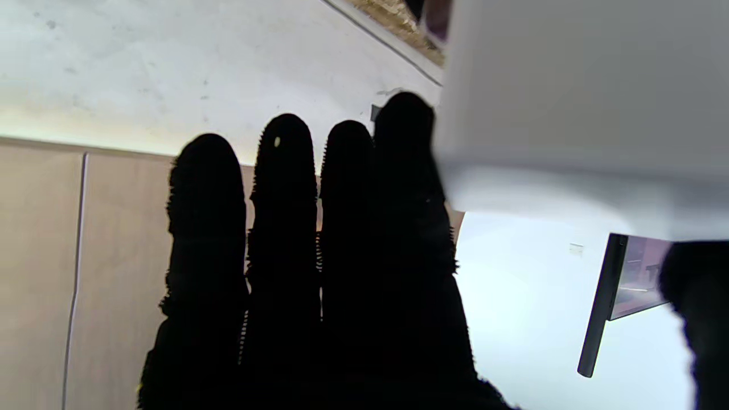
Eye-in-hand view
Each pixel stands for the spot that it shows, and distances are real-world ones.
What's the length of the vector from pixel 323,41 to pixel 519,283? Reply in plain English.
=> It's about 1278 mm.
Pick the farther one: pixel 31,148 or pixel 657,341. Reply in plain English.
=> Pixel 657,341 is further away.
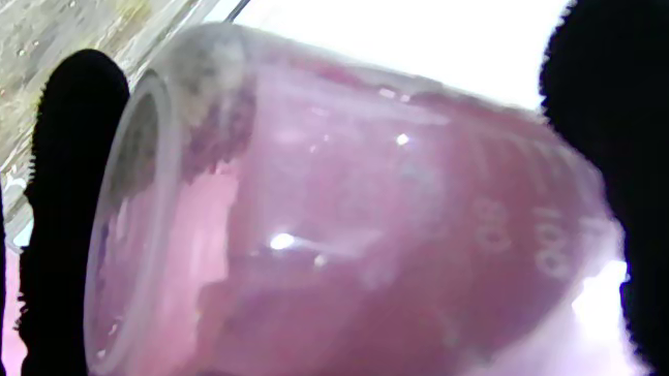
What's the length of the vector from pixel 548,330 to the pink measuring cup located at 362,265? Reply in plain English.
=> It's about 28 mm.
Pick the farther one: pixel 525,26 or pixel 452,174. Reply in plain English.
=> Pixel 525,26 is further away.
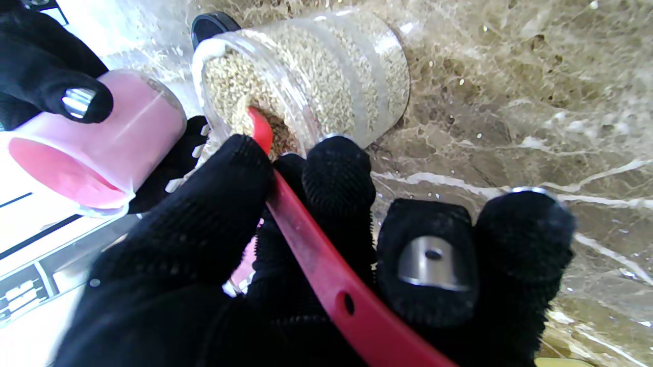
What's the length of the vector from the red scoop located at 327,269 to pixel 17,350? Reply in plain English.
=> It's about 847 mm.
Pick the farther one: pixel 17,350 or the red scoop located at 327,269. Reply in plain English.
=> Pixel 17,350 is further away.
